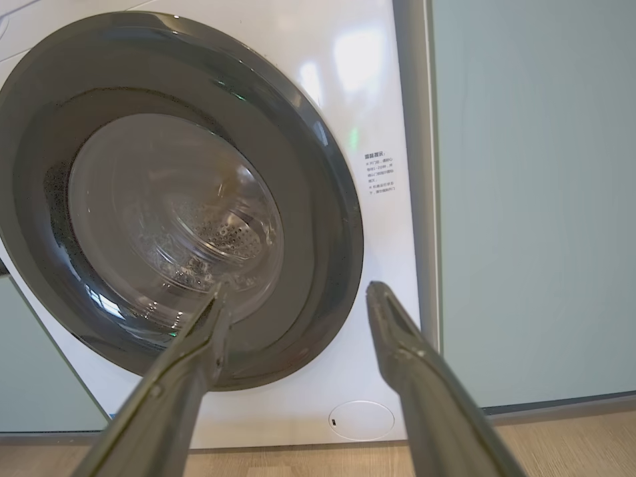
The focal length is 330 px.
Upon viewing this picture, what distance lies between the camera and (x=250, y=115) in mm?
335

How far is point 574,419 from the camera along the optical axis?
58.8cm

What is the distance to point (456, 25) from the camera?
33.0 centimetres

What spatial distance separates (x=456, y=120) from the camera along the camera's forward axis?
14.54 inches

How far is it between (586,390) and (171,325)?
2.192 feet

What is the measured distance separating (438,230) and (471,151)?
0.330 feet

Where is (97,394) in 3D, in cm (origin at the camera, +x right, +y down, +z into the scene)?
(-40.9, 29.1, 57.4)

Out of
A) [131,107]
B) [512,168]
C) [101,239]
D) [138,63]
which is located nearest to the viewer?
[138,63]

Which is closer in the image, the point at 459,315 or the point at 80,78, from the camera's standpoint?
the point at 80,78

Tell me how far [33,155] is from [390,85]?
0.418 m

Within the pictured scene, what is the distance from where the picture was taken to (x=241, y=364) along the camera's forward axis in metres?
0.468

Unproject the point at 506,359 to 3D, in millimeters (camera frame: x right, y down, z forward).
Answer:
(285, 184, 512)

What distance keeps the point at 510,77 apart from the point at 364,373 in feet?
1.413

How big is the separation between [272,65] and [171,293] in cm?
35.5

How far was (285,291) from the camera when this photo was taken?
1.414 feet

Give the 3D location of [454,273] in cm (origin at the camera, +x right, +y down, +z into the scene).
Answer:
(18.1, 4.8, 45.1)

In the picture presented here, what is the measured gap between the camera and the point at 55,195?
0.395 metres

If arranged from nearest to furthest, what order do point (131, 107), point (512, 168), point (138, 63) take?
point (138, 63) → point (131, 107) → point (512, 168)

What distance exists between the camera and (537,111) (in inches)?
14.37

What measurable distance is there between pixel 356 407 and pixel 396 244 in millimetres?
303

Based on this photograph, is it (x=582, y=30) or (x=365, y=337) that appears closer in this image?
(x=582, y=30)

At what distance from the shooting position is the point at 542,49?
1.111 feet

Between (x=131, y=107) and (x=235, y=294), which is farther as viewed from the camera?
(x=235, y=294)
